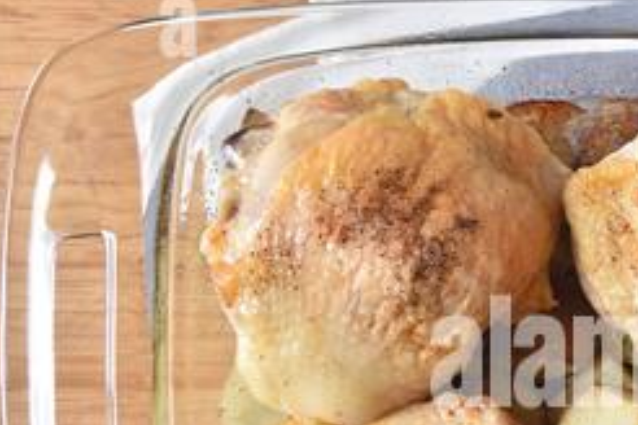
What's the as-the-crow-flies distance from the seasoned chicken thigh located at column 377, row 242 to the glass baking dish located at column 172, row 343?
Options: 24.4 cm | 5.8 cm | 50.3 cm | 11.9 cm
11.9 cm
What width must the gripper clear to close on the seasoned chicken thigh located at column 377, row 242?
Options: 52.2 cm | 23.8 cm | 10.8 cm
10.8 cm
